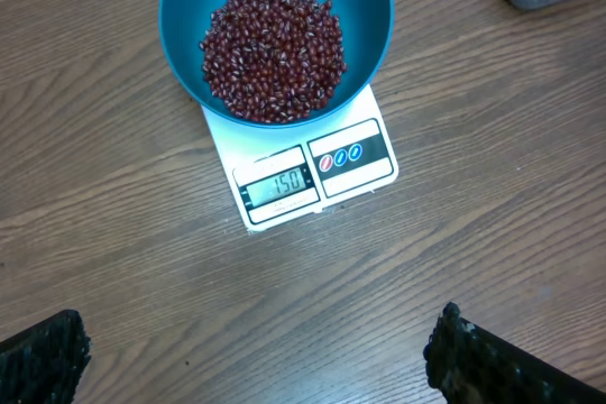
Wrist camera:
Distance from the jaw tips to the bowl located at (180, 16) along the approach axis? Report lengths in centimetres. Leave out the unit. 24.9
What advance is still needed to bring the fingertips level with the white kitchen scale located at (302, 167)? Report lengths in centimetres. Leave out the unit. 24.6
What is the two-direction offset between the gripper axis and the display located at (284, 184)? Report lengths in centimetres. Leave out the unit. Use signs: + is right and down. (1.8, 6.1)
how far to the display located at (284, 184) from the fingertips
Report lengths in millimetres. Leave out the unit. 249
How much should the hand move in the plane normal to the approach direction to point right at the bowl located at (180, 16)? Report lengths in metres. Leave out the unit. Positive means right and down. (-0.066, -0.079)
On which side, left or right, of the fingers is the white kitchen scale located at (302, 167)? right
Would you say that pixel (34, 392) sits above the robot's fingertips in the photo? no
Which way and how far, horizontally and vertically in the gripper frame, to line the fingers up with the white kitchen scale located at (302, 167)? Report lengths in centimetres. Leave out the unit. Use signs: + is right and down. (3.5, 4.7)
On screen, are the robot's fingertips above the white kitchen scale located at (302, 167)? no
